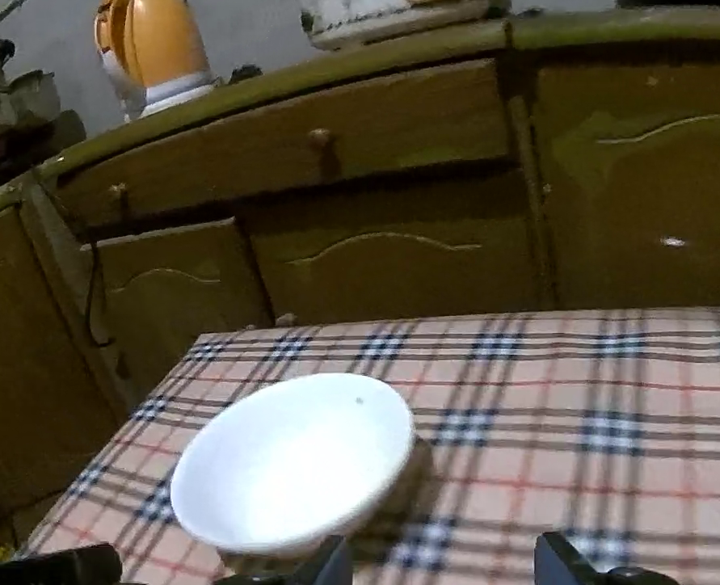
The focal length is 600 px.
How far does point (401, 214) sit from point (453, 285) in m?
0.101

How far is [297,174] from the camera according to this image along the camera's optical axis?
677mm

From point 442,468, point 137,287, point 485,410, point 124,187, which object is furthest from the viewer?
point 137,287

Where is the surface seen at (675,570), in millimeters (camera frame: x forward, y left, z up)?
(243, -154, -133)

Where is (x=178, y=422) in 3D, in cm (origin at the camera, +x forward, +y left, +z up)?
(49.3, 15.7, -10.6)

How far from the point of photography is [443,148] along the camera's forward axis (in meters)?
0.592

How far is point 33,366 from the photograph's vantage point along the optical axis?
96.9 centimetres

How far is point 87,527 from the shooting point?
39.2 cm

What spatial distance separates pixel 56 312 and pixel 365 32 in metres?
0.676

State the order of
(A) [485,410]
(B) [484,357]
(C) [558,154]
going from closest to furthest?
(A) [485,410]
(B) [484,357]
(C) [558,154]

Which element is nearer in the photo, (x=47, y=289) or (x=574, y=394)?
(x=574, y=394)

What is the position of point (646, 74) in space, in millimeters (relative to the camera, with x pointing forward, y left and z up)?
(488, -252, 212)

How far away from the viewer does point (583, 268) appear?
60.0 centimetres

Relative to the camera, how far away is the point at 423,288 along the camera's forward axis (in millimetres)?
706

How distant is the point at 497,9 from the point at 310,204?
18.62 inches

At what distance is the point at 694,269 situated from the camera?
1.775 feet

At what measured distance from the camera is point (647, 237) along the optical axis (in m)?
0.553

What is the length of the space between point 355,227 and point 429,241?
0.298ft

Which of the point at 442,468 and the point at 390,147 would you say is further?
the point at 390,147

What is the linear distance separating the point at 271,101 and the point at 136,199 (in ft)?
0.905

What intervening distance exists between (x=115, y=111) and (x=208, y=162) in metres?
0.860

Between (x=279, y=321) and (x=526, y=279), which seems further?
(x=279, y=321)

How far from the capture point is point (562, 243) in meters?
0.600
